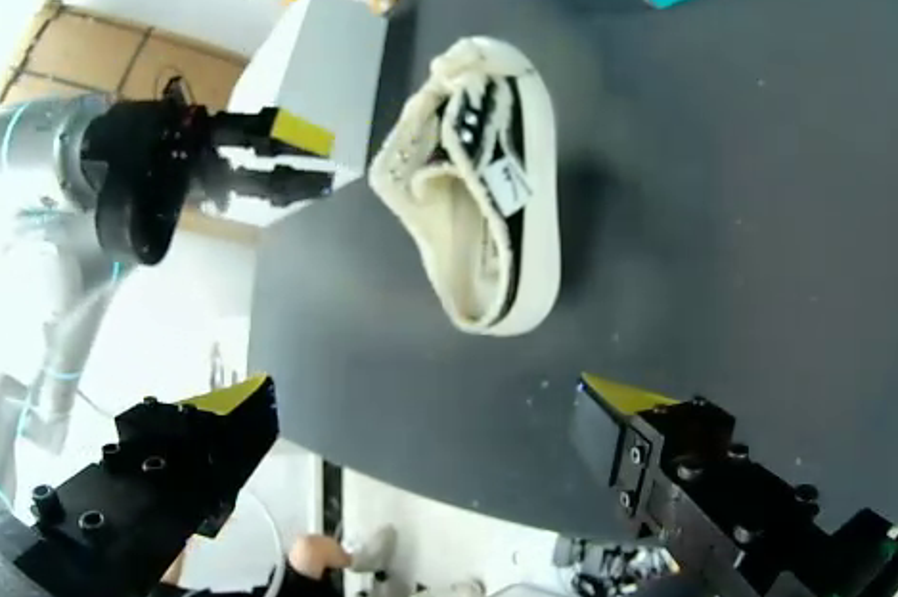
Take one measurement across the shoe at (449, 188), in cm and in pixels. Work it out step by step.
Physical span ≈ 12.9 cm
Endpoints: (376, 192), (556, 184)
Apparent span = √((556 − 376)² + (192 − 184)²) = 180 px
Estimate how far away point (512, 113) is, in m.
0.28
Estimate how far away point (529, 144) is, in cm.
27.9
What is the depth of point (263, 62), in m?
0.65
